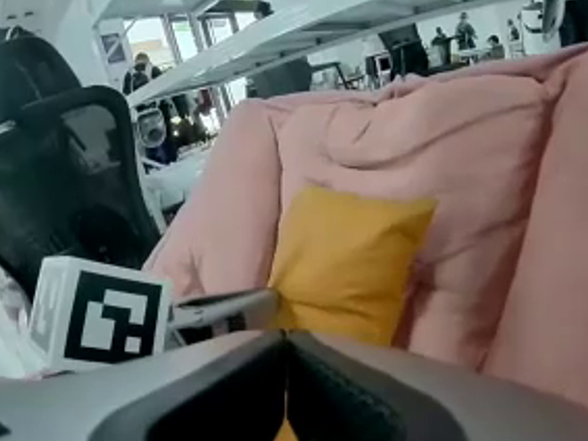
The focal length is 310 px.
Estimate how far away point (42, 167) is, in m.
0.568
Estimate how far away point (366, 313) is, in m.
0.265
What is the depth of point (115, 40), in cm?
400.9
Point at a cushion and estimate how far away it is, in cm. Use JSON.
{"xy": [343, 254], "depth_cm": 27.3}
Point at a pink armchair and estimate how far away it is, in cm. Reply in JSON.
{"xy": [578, 258], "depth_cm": 16.5}
